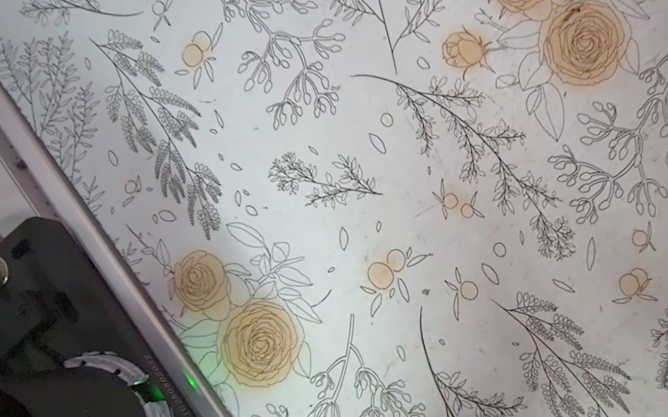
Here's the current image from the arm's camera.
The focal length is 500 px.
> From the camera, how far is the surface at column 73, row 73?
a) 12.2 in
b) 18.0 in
a
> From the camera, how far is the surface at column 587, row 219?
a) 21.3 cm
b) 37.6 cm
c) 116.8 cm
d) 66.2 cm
a
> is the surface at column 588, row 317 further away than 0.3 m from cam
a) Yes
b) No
b
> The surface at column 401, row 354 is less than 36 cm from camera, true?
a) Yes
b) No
a
